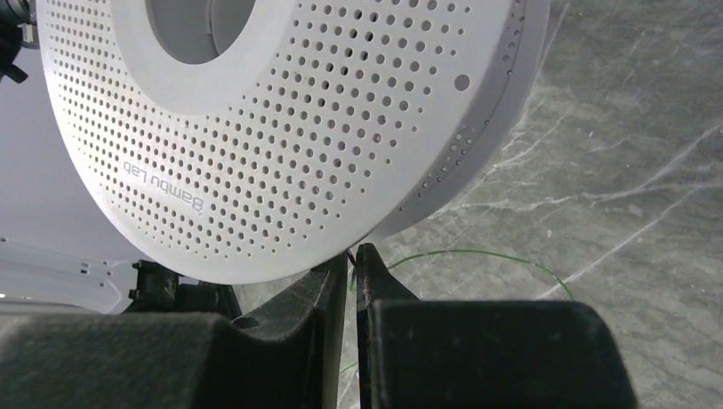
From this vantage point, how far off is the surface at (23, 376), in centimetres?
3.2 cm.
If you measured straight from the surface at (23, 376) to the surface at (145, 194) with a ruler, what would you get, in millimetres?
120 mm.
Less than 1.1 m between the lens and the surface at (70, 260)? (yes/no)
Yes.
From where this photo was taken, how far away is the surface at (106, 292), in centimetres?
51.8 cm.
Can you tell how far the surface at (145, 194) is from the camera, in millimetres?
139 mm.
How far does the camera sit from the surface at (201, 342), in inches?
1.3 in.
